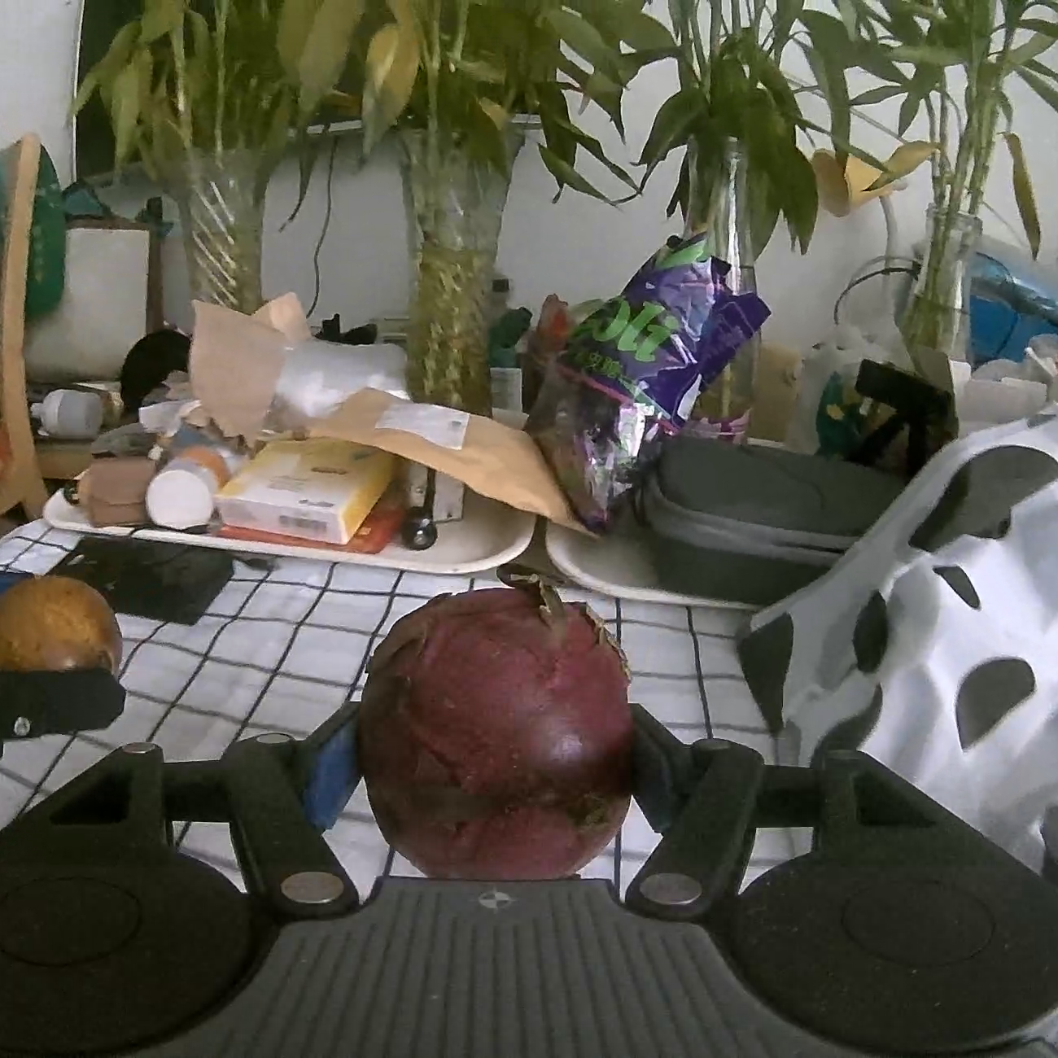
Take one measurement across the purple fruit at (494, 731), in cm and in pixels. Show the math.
Physical size ~ 5.3 cm
Opposite edges: (357, 731), (632, 731)
Size in the image = 632 - 357 = 275 px
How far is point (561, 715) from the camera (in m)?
0.106
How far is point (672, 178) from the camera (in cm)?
79.8
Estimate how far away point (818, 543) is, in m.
0.316
